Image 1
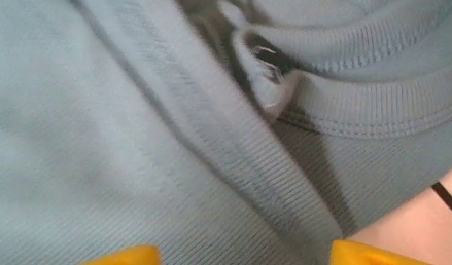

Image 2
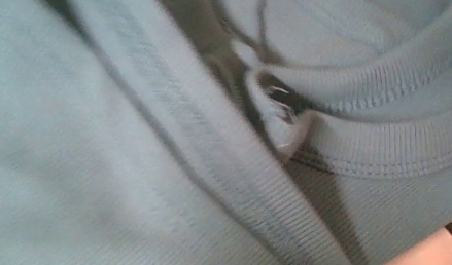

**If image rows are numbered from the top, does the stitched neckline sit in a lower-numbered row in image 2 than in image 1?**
no

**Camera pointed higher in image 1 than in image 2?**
no

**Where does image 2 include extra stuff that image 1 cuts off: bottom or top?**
top

